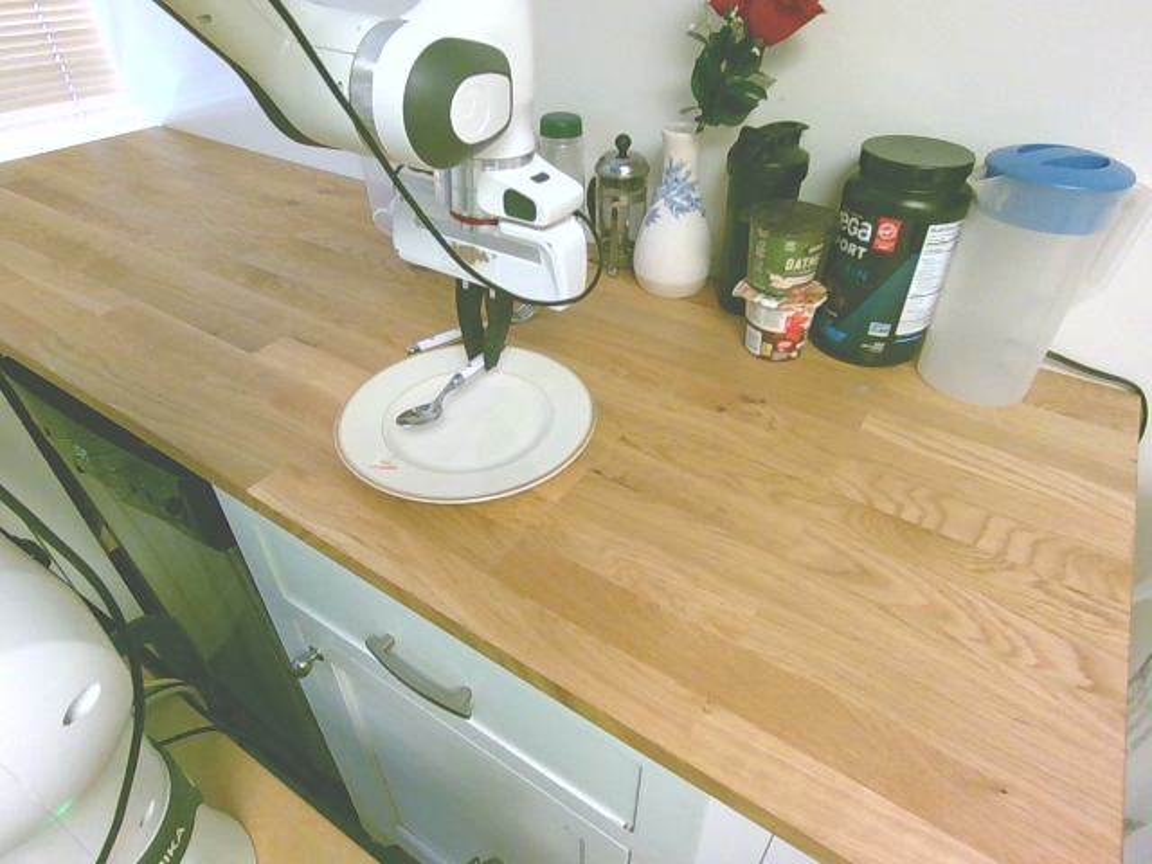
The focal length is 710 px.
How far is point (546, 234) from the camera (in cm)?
58.4
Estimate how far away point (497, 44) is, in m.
0.502
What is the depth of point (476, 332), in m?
0.700
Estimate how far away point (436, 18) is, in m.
0.469
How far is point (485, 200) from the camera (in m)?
0.581
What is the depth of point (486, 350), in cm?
70.5
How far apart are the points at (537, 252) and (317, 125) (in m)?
0.195
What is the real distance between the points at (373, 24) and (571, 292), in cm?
24.7
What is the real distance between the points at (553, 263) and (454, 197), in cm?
9.8
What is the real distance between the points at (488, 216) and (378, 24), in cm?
17.2
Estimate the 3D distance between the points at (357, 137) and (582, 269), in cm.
21.3
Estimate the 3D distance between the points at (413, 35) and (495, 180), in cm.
13.2
